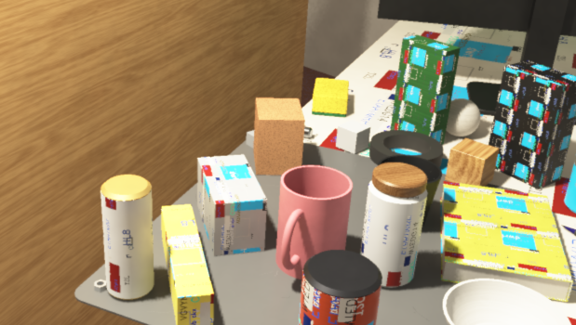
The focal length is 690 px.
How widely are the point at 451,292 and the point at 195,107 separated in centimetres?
105.0

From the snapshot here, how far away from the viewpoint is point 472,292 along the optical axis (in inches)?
30.40

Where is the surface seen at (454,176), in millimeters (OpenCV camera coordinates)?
(251, 21, 1061)

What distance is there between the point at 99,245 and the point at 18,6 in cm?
55.7

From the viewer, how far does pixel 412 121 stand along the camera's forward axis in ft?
3.889

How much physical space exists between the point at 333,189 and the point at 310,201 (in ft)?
0.266

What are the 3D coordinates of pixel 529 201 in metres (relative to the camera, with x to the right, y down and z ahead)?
(0.332, 0.053, 0.972)

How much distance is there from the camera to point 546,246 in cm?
87.0

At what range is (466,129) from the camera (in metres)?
1.200

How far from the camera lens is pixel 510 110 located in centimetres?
107.3

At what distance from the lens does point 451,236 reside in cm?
87.6

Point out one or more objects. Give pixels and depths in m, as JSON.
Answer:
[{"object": "can", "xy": [127, 236], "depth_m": 0.722}, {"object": "ball", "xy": [462, 117], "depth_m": 1.191}, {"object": "cube", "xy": [472, 162], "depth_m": 1.035}]

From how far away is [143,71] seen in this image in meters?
1.425

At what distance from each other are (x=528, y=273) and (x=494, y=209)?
14.5 centimetres

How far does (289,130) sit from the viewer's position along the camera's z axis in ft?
3.346
